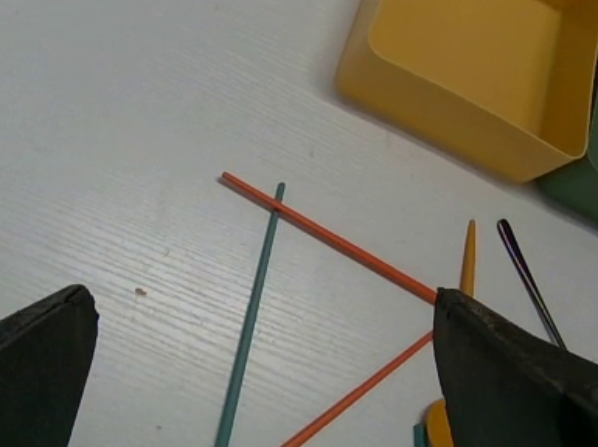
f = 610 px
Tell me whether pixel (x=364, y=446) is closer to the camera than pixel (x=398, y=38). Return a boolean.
True
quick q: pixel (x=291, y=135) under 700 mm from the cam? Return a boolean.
True
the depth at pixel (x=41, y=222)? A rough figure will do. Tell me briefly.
Close to 353 mm.
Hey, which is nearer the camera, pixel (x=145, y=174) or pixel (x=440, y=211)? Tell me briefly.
Closer: pixel (x=145, y=174)
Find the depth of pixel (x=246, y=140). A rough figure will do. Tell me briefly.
Pixel (x=246, y=140) sits about 413 mm away.
